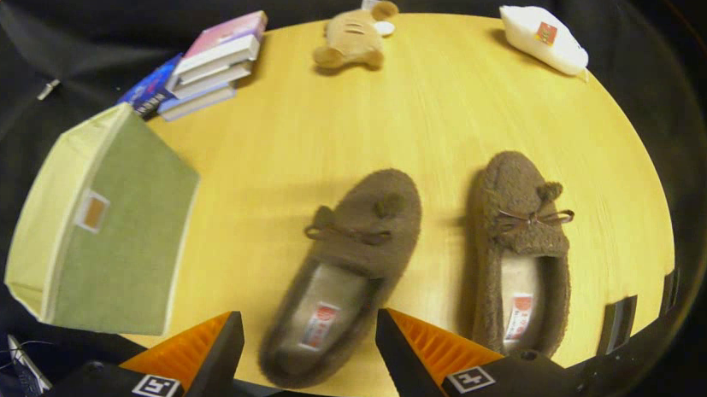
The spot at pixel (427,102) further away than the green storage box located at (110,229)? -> yes
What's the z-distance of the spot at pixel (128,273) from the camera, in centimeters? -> 22.3 cm
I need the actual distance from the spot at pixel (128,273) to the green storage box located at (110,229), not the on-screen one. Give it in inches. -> 2.5 in
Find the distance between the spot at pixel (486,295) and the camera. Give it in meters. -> 0.195 m
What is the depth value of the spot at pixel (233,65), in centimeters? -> 40.5 cm
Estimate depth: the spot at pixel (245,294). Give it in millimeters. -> 282 mm
